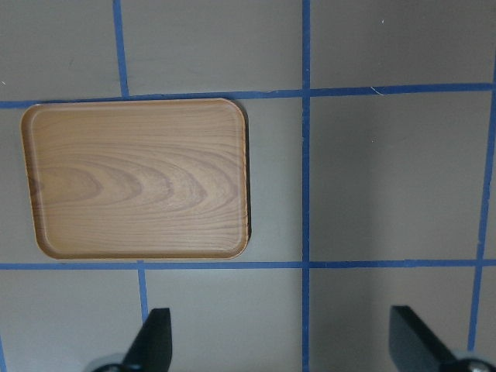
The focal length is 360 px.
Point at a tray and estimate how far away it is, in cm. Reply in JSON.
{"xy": [133, 180], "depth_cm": 50.7}
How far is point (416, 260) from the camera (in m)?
0.509
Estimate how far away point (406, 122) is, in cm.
47.4
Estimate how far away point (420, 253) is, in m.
0.507
